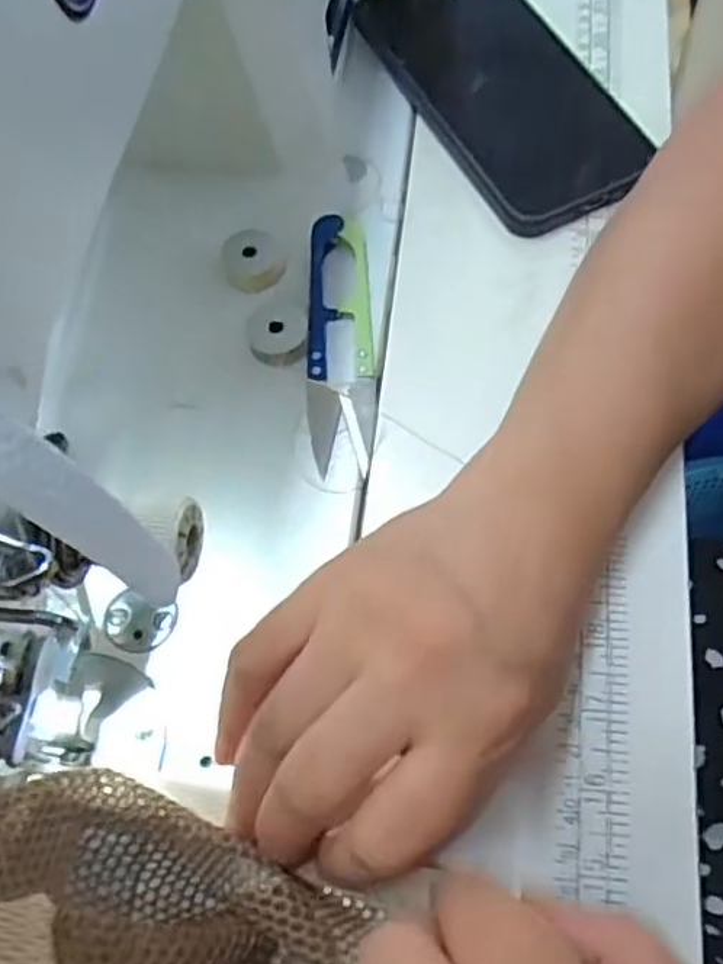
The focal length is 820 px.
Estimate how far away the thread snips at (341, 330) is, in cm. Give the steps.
Opposite edges: (325, 214), (325, 481)
Real size ≈ 10.9 cm
Apparent size = 481 - 214 = 267 px
Distance from the camera = focal length × real size / apparent size = 820 × 10.9 / 267 = 33.5 cm
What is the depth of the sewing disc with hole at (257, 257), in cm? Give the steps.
Opposite edges: (221, 261), (286, 261)
Real size ≈ 2.7 cm
Apparent size = 286 - 221 = 65 px
Distance from the camera = focal length × real size / apparent size = 820 × 2.7 / 65 = 34.1 cm
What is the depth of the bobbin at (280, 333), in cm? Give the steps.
Opposite edges: (276, 300), (276, 366)
Real size ≈ 2.7 cm
Apparent size = 366 - 300 = 66 px
Distance from the camera = focal length × real size / apparent size = 820 × 2.7 / 66 = 33.5 cm
